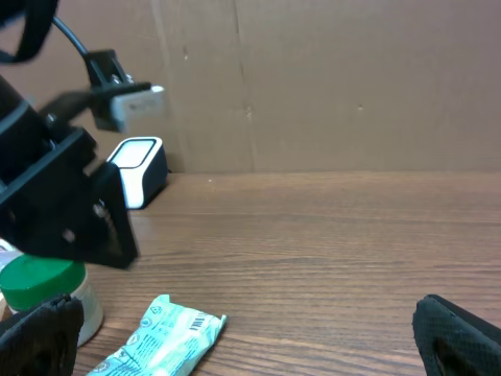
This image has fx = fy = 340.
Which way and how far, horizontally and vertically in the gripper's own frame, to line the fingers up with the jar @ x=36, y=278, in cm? 18.8 centimetres left and 12.0 centimetres down.
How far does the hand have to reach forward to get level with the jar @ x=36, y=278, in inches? Roughly 6.1 inches.
